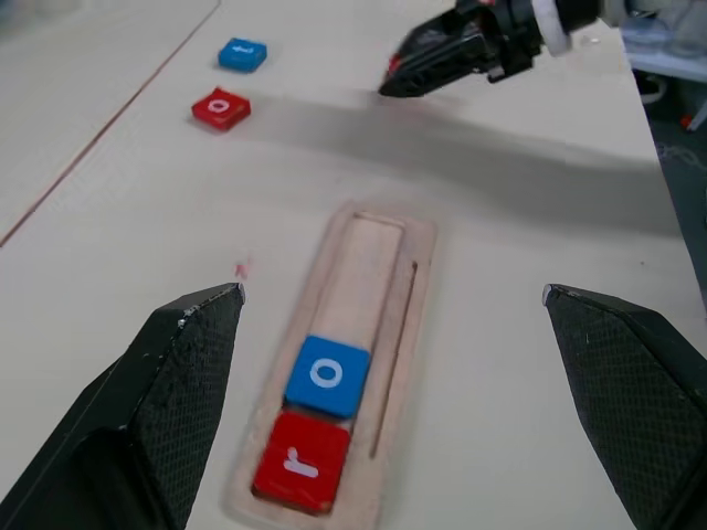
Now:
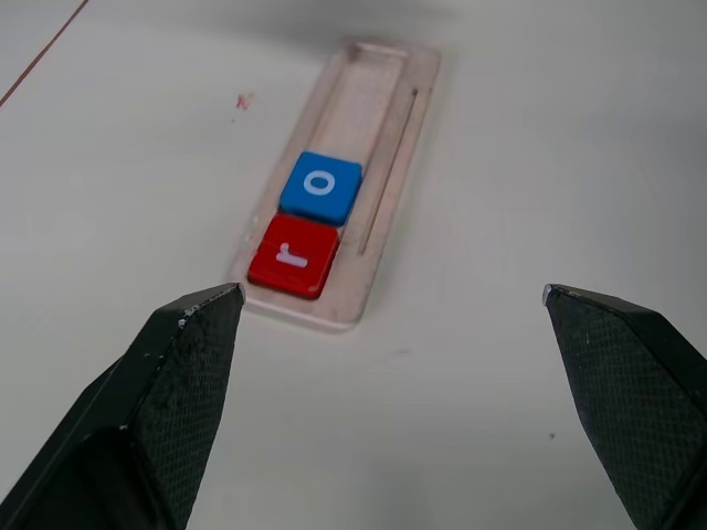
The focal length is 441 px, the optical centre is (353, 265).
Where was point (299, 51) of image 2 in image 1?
[299, 217]
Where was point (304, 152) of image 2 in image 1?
[309, 336]
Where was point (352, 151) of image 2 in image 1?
[356, 332]
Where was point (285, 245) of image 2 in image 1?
[293, 450]
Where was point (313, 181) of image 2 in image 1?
[319, 371]
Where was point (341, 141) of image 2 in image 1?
[345, 320]
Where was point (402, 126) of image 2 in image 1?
[405, 304]
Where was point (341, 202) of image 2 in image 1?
[350, 395]
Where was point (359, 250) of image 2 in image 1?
[370, 451]
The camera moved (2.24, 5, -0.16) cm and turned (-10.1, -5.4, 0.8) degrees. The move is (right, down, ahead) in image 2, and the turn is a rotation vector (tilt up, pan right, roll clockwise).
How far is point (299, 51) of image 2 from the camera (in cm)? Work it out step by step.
Match in image 1: (299, 217)
Lens distortion: small
Corrected for the turn = (299, 217) rotated by (10.1, 5.4, -0.8) degrees = (339, 137)
Disparity in y = 137 - 51 = 86 px
Pixels from centre = 137 - 265 = -128 px
Depth = (focal length * move down - pixels from centre * move ahead) / disparity = (441 * 5 - (-128) * (-0.16)) / 86 = (2205 - 20.48) / 86 = 2184.52 / 86 = 25.4 cm
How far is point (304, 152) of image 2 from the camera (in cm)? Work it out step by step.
Match in image 1: (309, 336)
Lens distortion: small
Corrected for the turn = (309, 336) rotated by (10.1, 5.4, -0.8) degrees = (352, 258)
Disparity in y = 258 - 152 = 106 px
Pixels from centre = 258 - 265 = -7 px
Depth = (focal length * move down - pixels from centre * move ahead) / disparity = (441 * 5 - (-7) * (-0.16)) / 106 = (2205 - 1.12) / 106 = 2203.88 / 106 = 20.8 cm
